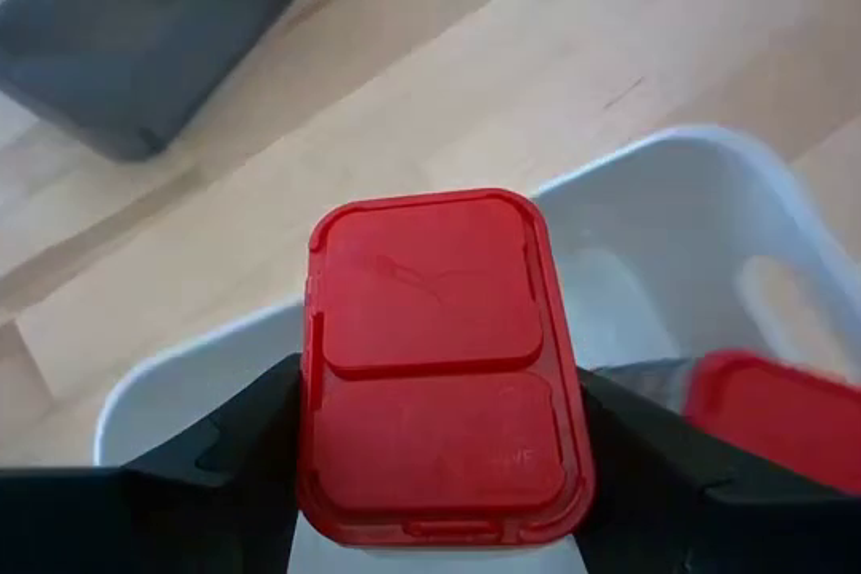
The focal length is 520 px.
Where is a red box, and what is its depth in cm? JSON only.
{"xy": [439, 365], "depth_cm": 8.7}
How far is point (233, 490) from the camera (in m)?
0.06
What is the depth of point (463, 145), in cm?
23.9
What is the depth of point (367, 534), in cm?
7.9
